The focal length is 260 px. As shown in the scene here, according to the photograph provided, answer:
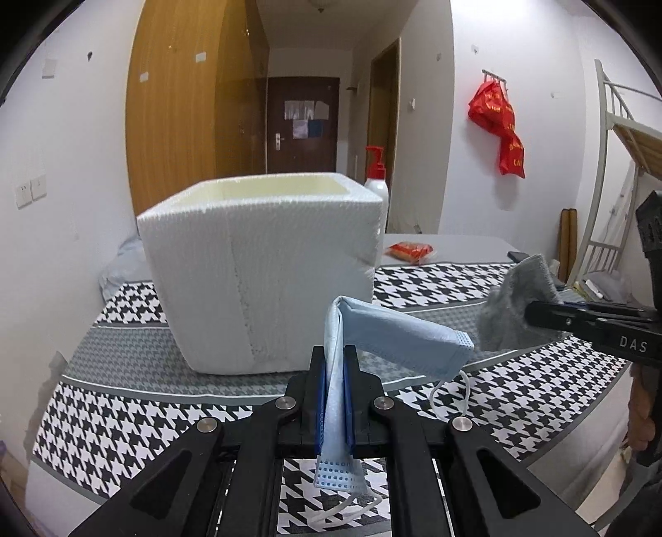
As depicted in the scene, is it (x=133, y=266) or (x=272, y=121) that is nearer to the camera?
(x=133, y=266)

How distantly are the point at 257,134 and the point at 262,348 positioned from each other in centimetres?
294.6

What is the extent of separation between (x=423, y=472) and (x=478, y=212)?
1.693m

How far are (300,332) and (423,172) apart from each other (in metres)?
1.649

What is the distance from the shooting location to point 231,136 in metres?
1.382

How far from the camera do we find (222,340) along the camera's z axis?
7.91 inches

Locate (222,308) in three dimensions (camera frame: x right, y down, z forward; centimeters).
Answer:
(-8.5, 1.6, 18.3)

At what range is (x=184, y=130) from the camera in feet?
3.247

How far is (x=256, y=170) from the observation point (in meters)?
2.579

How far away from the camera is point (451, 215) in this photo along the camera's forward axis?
137.4 cm

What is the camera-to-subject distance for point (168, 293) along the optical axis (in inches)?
6.61

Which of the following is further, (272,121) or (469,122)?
(272,121)

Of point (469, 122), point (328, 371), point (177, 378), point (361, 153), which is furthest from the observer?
point (361, 153)

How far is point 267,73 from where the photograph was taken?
8.546 feet

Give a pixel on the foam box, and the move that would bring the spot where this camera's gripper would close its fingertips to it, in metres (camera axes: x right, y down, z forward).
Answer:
[265,273], offset (-0.047, -0.045, 0.044)

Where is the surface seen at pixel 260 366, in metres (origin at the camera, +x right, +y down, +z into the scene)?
(-0.067, 0.073, 0.224)

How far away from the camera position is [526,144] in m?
1.142

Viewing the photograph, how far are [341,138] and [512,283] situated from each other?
3856 mm
